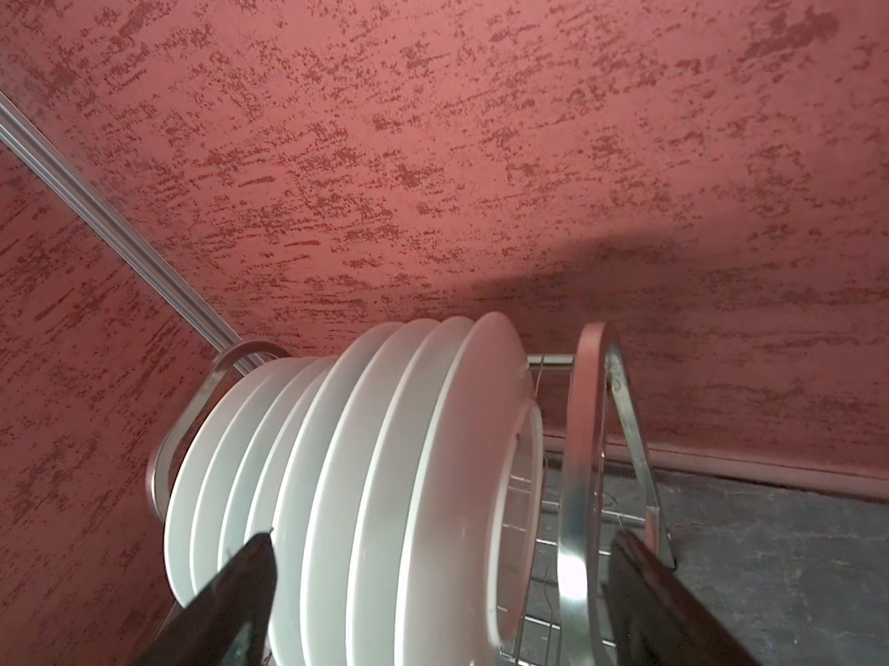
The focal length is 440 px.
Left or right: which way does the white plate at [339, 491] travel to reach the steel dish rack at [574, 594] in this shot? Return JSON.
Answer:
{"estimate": "right"}
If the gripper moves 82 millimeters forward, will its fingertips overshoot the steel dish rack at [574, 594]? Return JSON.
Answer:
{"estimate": true}
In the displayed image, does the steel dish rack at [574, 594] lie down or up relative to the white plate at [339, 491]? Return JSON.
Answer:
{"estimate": "down"}
